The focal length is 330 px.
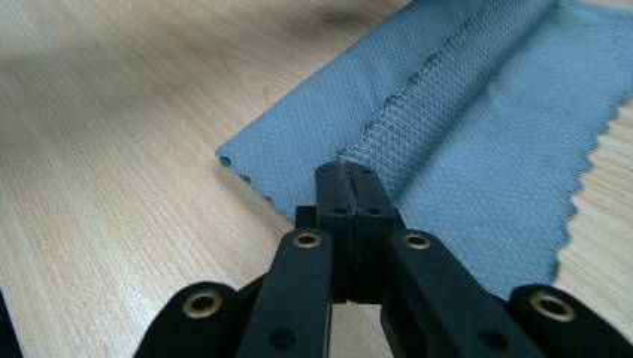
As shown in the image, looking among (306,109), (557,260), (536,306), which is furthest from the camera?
(306,109)

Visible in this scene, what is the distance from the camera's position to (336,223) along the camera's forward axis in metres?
0.079

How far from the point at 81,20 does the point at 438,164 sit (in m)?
0.266

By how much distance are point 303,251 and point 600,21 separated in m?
0.253

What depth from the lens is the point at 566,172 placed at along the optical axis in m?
0.136

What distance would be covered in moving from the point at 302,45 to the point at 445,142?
0.109m

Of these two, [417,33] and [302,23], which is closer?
[417,33]

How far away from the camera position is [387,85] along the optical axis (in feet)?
0.539

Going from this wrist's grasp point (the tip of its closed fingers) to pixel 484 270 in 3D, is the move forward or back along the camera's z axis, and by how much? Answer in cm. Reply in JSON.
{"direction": "back", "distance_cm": 1.7}

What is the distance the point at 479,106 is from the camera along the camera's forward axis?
0.540 ft

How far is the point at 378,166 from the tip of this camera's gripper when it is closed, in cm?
1.9

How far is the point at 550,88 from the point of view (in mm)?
170

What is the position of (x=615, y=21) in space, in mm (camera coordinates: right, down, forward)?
(186, -98, 201)

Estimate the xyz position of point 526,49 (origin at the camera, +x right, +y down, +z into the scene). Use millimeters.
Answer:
(125, -77, 191)

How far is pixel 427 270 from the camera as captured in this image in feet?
0.205

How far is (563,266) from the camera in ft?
0.371

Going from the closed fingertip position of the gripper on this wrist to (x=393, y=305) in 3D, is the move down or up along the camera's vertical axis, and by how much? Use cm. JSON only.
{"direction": "down", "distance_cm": 2.2}

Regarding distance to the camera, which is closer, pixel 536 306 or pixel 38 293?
pixel 536 306

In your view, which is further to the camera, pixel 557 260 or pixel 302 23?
pixel 302 23

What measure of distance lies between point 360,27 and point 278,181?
0.458 feet

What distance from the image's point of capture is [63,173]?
14.9 centimetres

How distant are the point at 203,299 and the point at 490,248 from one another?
84mm

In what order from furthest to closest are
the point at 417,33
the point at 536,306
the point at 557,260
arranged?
the point at 417,33
the point at 557,260
the point at 536,306

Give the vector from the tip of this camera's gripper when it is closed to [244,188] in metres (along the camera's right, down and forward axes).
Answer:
(-0.038, -0.003, 0.019)

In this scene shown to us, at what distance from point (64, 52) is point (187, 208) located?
162 millimetres

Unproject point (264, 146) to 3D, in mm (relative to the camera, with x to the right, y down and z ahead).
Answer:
(-21, -13, 135)

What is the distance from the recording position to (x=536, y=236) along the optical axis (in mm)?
120
